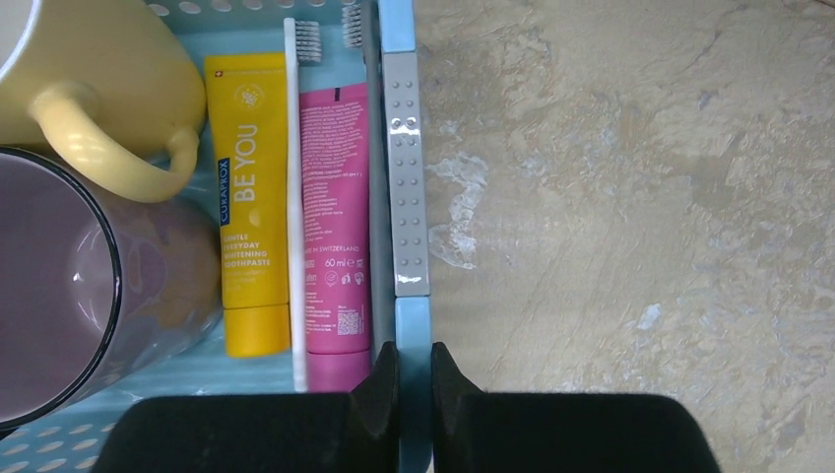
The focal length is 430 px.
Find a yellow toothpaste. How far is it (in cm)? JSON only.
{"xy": [244, 78], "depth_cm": 20.0}
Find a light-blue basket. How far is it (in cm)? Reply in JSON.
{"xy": [235, 36], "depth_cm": 21.0}
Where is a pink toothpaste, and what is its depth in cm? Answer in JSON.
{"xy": [335, 107], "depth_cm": 20.3}
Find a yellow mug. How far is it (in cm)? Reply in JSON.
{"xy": [102, 94], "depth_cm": 14.0}
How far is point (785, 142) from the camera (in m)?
0.224
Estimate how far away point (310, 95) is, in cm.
20.6
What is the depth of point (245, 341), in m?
0.191
